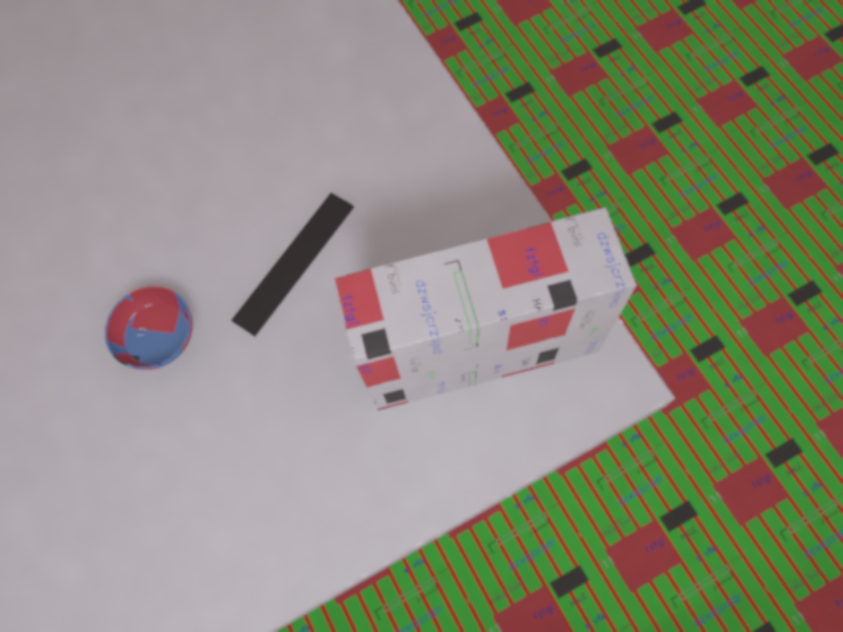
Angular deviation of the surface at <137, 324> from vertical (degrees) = 89
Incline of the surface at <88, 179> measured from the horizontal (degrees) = 0
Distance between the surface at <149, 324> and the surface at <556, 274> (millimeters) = 356
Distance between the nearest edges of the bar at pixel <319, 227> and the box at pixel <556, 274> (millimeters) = 81
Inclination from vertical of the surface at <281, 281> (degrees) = 90
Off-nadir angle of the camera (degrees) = 20
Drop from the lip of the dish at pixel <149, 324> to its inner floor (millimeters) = 18
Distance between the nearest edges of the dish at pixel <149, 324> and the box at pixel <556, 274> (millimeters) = 140
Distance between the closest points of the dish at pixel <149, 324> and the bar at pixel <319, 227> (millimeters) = 30
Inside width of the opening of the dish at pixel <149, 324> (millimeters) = 69
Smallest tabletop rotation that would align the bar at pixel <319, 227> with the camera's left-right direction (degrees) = 56
